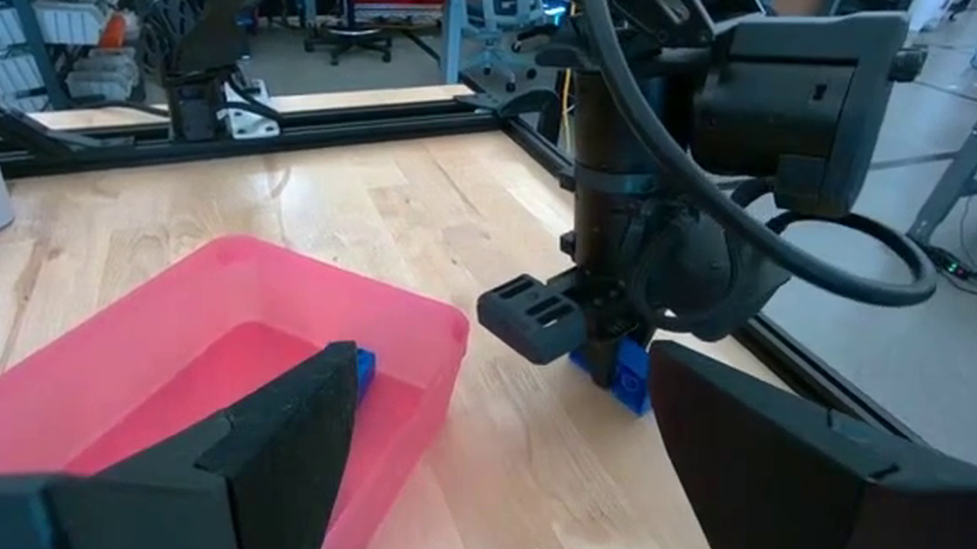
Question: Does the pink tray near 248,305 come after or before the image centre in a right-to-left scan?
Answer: After.

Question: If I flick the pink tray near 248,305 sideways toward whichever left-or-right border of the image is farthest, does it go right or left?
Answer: Right.

